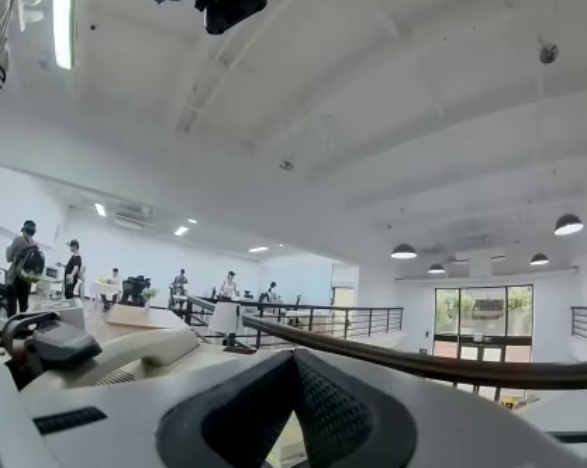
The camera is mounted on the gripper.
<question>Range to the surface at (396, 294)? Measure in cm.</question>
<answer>630.2cm</answer>
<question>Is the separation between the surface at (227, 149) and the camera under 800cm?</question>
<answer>yes</answer>
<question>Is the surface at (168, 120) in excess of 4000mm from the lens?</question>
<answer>no</answer>
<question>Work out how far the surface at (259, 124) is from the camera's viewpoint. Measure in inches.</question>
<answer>119.5in</answer>
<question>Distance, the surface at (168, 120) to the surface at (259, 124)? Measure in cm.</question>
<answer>135.5cm</answer>
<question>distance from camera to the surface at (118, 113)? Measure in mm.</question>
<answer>2312mm</answer>
